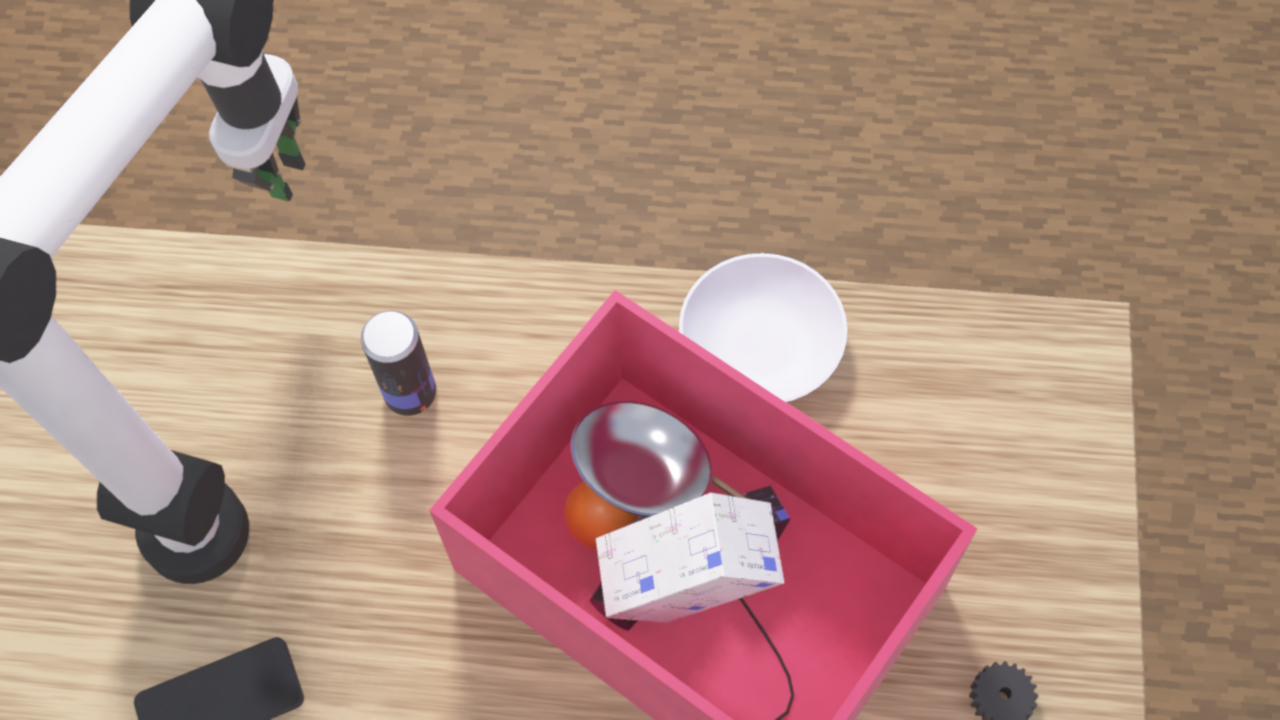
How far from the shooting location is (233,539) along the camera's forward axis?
4.835 feet

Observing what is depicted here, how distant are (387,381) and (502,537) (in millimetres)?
183

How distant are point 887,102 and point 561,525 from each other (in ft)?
4.521

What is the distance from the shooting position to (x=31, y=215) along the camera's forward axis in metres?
1.042

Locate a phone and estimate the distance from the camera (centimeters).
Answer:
(228, 688), 144.1 centimeters

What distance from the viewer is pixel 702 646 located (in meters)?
1.454

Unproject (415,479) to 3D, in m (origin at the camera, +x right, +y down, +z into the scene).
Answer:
(-0.217, 0.115, 1.531)

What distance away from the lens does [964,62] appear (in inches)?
105.64

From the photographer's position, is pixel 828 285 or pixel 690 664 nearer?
pixel 690 664

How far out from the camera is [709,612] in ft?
4.815

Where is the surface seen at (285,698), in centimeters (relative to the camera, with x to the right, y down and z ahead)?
(-32.1, 30.7, 143.6)

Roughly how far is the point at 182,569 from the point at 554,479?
1.162 feet

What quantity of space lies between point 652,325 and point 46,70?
1.723 metres

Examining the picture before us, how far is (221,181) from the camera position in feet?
8.568

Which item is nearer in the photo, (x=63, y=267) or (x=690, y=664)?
(x=690, y=664)

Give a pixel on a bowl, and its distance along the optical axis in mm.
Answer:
[768,322], 1591 mm

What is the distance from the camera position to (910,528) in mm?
1393

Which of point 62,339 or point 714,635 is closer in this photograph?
point 62,339

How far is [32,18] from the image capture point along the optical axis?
2.758m
